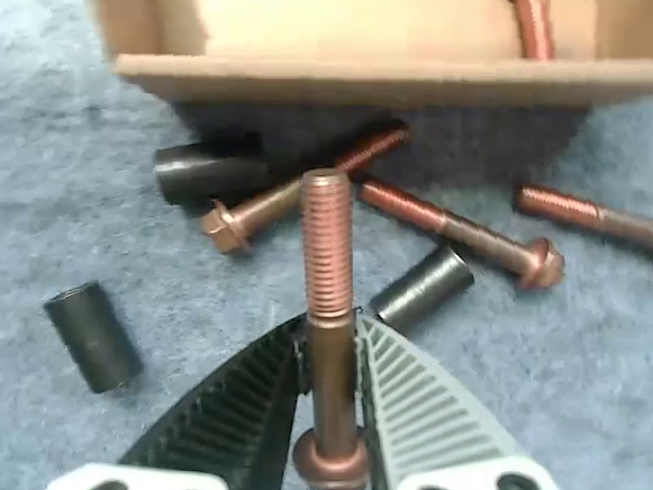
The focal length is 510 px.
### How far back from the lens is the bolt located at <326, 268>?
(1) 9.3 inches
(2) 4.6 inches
2

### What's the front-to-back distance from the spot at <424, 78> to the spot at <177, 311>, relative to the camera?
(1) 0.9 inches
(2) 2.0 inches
2

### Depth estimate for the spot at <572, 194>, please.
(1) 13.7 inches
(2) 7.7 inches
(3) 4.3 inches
2

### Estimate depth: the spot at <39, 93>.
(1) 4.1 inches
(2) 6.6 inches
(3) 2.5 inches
2

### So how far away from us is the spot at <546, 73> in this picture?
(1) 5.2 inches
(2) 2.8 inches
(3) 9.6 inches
1

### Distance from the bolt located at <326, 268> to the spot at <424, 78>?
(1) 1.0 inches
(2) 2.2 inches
2

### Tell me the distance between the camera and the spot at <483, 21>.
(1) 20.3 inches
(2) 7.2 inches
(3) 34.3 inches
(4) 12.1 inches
2

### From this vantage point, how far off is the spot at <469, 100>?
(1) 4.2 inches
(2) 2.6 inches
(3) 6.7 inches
3

